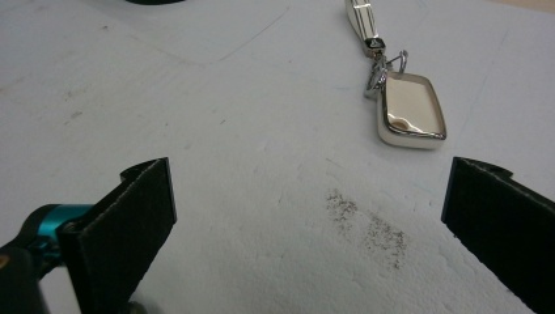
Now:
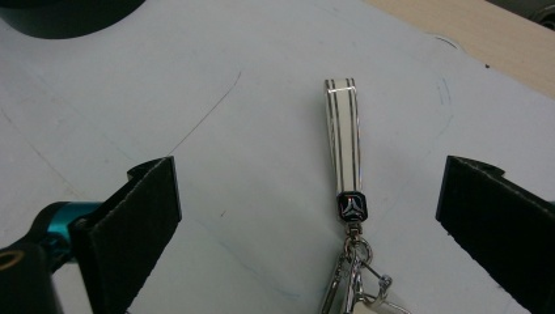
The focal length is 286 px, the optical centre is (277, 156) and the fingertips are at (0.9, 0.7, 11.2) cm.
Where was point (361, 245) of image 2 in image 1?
[383, 58]
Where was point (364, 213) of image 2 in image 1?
[383, 45]
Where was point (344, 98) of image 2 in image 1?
[364, 11]
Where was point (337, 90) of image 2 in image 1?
[359, 7]
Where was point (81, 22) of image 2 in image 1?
out of view
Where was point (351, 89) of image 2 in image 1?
[368, 6]
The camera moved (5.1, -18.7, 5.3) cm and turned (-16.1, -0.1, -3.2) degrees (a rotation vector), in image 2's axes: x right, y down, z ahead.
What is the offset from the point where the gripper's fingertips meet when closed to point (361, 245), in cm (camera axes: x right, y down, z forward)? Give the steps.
Match in image 1: (383, 58)
Lens distortion: small
Corrected for the turn = (383, 58) rotated by (16.1, 0.1, 3.2) degrees = (408, -37)
Disparity in y = -37 - 245 = -282 px
Pixels from centre = -37 - 156 = -193 px
Depth = (focal length * move down - pixels from centre * move ahead) / disparity = (286 * (-18.7) - (-193) * 5.3) / (-282) = (-5348.2 - (-1022.9)) / (-282) = -4325.3 / (-282) = 15.3 cm
Right of the camera = (x - centre x) * depth / focal length = (361 - 277) * 15.3 / 286 = 4.5 cm
Down from the camera = (y - centre y) * depth / focal length = (245 - 156) * 15.3 / 286 = 4.8 cm
Offset = (right, down, depth) - fingertips = (4.5, 4.8, 15.3) - (0.9, 0.7, 11.2) = (3.6, 4.1, 4.1) cm
Between the fingers? no
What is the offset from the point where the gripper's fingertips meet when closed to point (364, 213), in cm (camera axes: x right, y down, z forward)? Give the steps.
Match in image 1: (383, 45)
Lens distortion: small
Corrected for the turn = (383, 45) rotated by (16.1, 0.1, 3.2) degrees = (411, -54)
Disparity in y = -54 - 213 = -267 px
Pixels from centre = -54 - 156 = -210 px
Depth = (focal length * move down - pixels from centre * move ahead) / disparity = (286 * (-18.7) - (-210) * 5.3) / (-267) = (-5348.2 - (-1113)) / (-267) = -4235.2 / (-267) = 15.9 cm
Right of the camera = (x - centre x) * depth / focal length = (364 - 277) * 15.9 / 286 = 4.8 cm
Down from the camera = (y - centre y) * depth / focal length = (213 - 156) * 15.9 / 286 = 3.2 cm
Offset = (right, down, depth) - fingertips = (4.8, 3.2, 15.9) - (0.9, 0.7, 11.2) = (3.9, 2.5, 4.7) cm
Between the fingers? no
